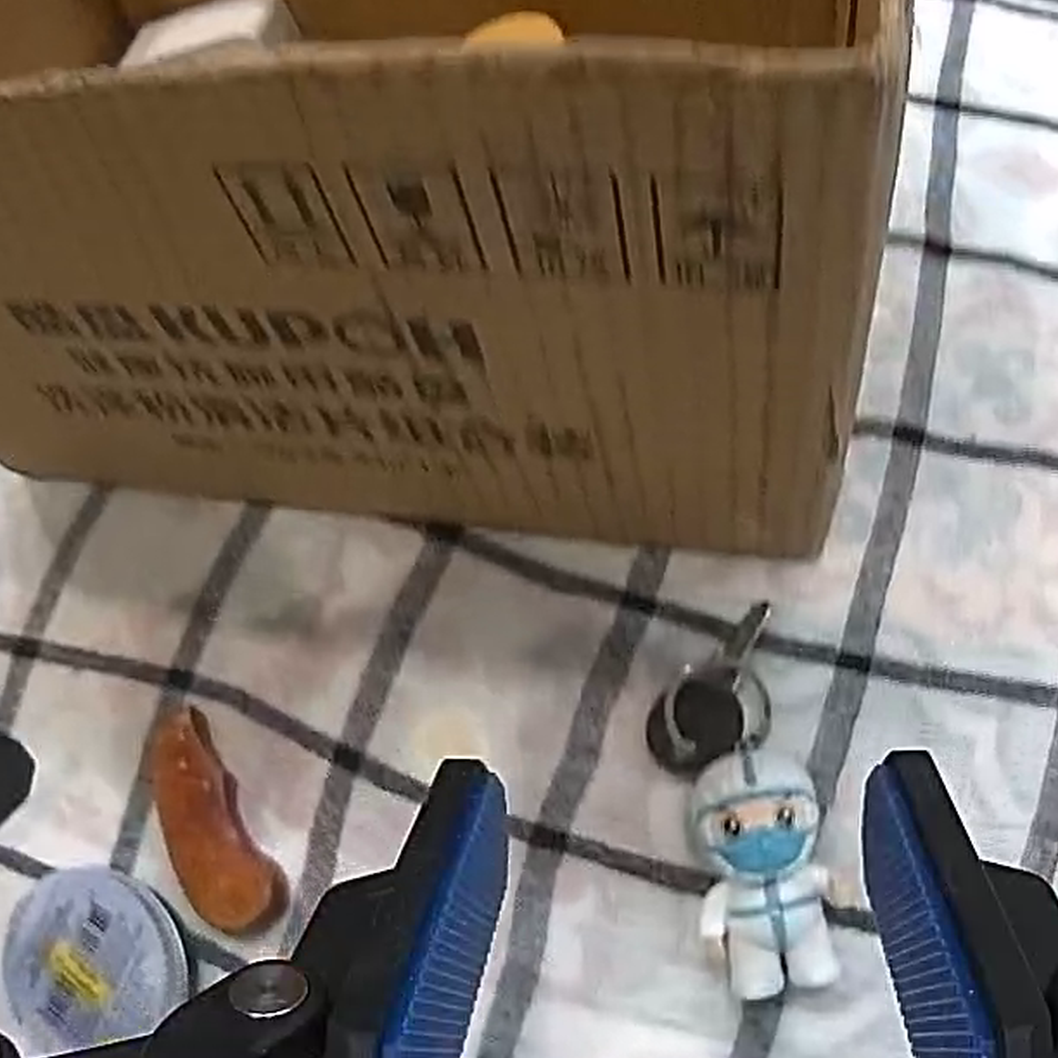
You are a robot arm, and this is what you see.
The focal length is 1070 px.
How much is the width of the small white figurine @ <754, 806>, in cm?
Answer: 2.2 cm
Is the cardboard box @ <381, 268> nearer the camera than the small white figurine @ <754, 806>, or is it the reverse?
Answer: The cardboard box
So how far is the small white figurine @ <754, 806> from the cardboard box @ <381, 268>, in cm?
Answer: 12.3 cm
